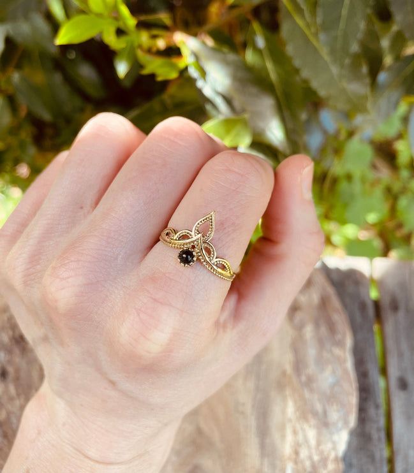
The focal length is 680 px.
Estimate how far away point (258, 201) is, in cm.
16.3
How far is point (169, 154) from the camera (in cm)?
17.0
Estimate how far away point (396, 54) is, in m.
0.204
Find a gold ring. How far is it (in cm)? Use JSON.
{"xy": [198, 247], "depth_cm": 15.5}
